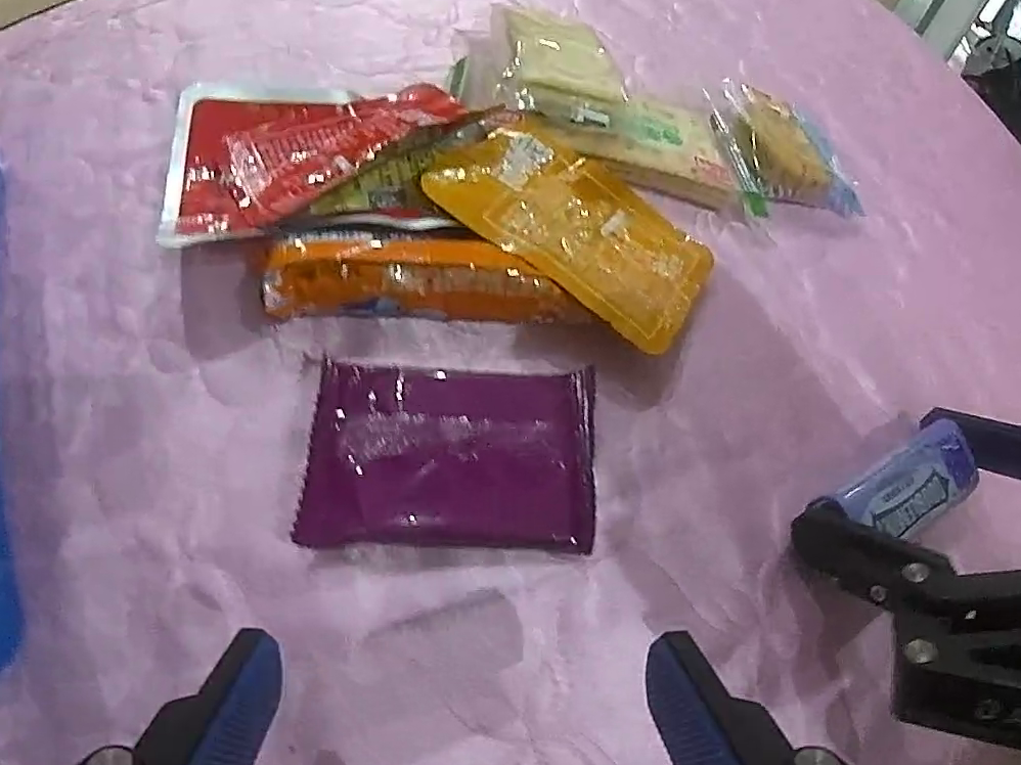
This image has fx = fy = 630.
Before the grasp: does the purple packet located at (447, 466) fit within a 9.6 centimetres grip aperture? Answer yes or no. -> Yes
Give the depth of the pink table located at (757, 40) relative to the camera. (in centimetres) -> 29.7
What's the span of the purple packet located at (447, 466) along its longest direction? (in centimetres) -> 7.6
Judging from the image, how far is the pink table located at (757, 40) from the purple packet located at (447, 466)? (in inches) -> 14.2
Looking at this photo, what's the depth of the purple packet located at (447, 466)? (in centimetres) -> 16.3
